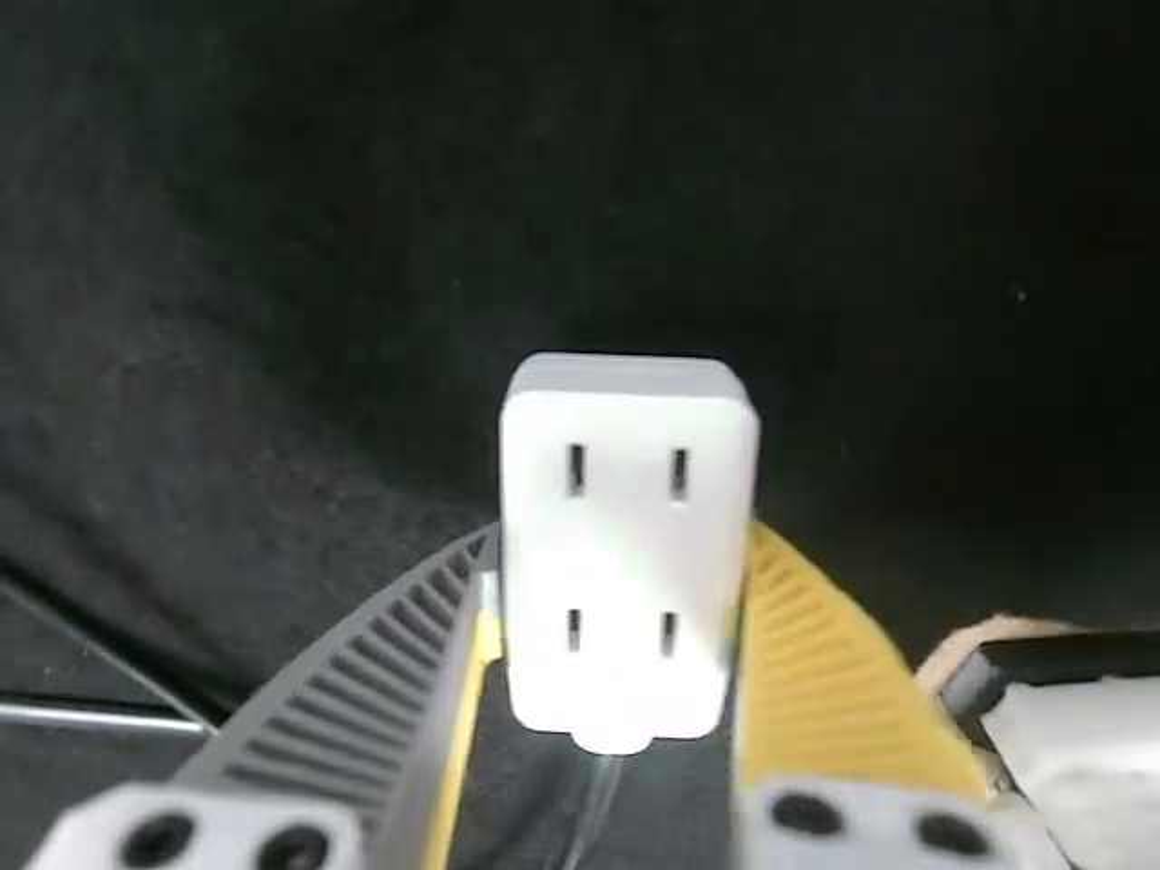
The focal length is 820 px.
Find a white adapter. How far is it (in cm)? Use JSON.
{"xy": [626, 452], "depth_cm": 10.2}
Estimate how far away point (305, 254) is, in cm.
11.9
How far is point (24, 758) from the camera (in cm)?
16.4
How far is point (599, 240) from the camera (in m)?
0.117
